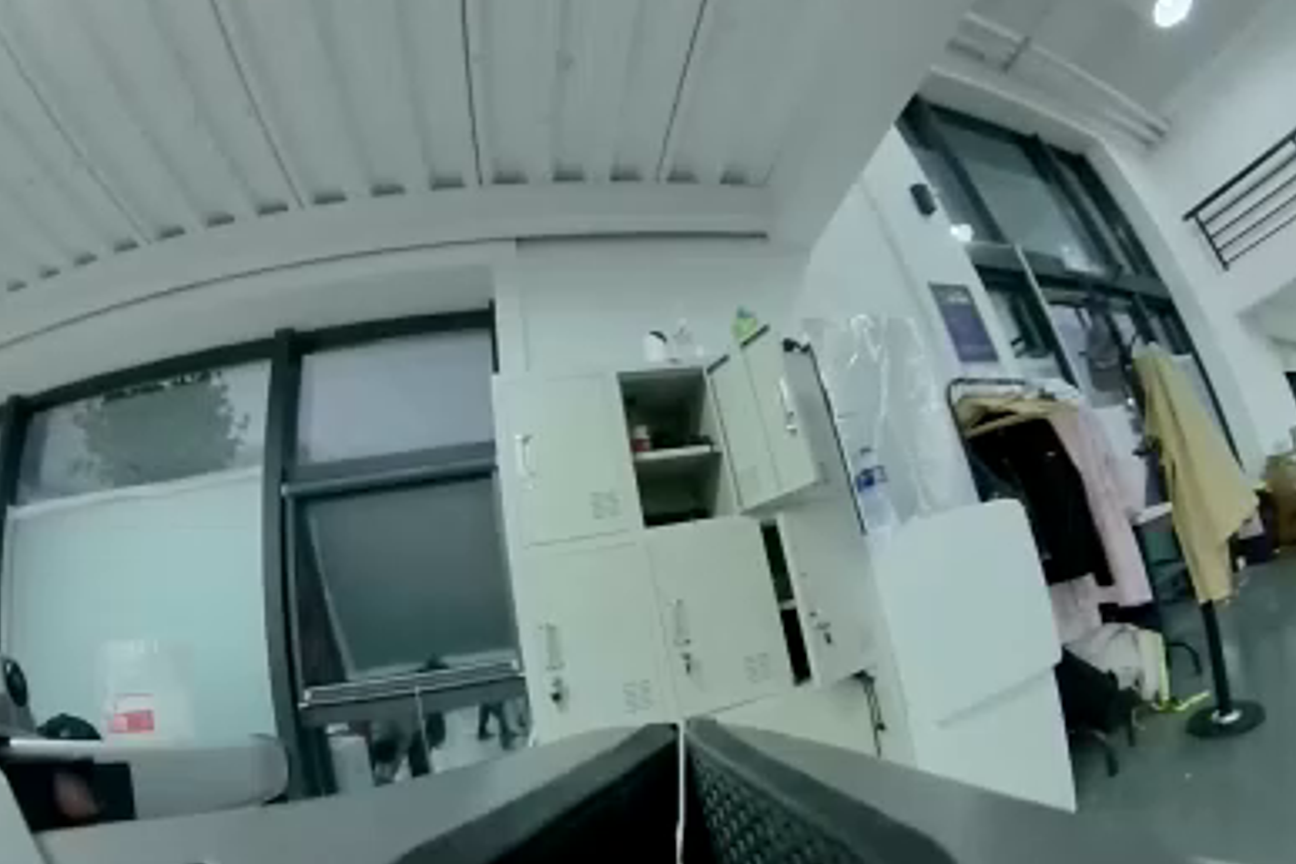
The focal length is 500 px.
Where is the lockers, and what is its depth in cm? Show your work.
Pixel: (681, 547)
Edges: (513, 561), (850, 504)
Apparent size = sqrt((850 - 513)^2 + (561 - 504)^2) = 342 px
Actual size ≈ 87.1 cm
Depth = focal length * actual size / apparent size = 500 * 87.1 / 342 = 127.3 cm
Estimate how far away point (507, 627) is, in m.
1.811
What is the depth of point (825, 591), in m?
1.174
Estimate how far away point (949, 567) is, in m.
1.219
